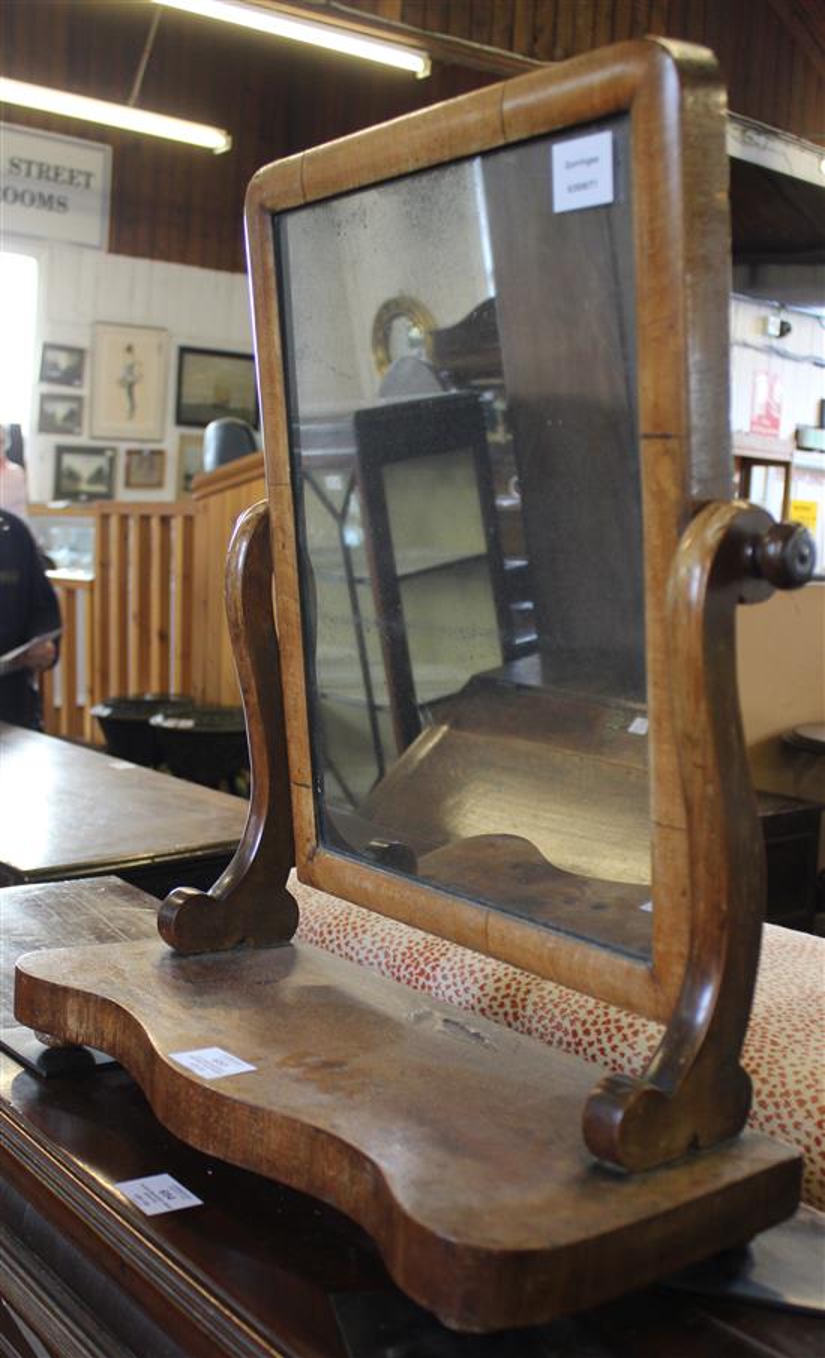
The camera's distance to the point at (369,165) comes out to 4.4 feet.
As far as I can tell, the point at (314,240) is 4.6 feet from the camera.
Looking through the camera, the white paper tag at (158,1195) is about 4.4 feet away.
